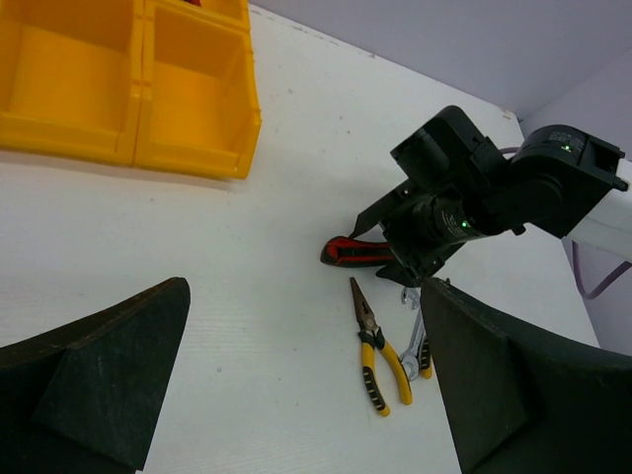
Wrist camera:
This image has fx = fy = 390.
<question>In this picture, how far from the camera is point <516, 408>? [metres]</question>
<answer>Maybe 0.078 metres.</answer>
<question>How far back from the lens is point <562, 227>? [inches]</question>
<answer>The depth is 11.7 inches.</answer>
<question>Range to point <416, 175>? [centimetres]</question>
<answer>It's about 34.7 centimetres away.</answer>
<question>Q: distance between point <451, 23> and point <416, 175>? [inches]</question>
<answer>About 19.3 inches, straight-line.</answer>
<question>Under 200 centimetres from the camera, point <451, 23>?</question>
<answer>yes</answer>
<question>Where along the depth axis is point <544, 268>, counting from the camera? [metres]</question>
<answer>Point <544, 268> sits about 0.737 metres away.</answer>
